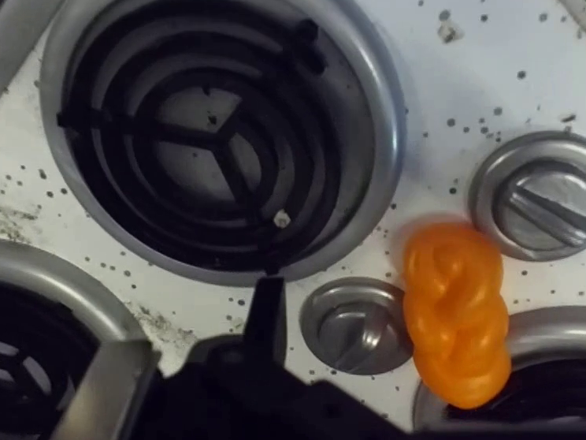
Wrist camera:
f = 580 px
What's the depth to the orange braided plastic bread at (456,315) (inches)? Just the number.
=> 8
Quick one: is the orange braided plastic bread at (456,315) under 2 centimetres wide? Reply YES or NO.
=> NO
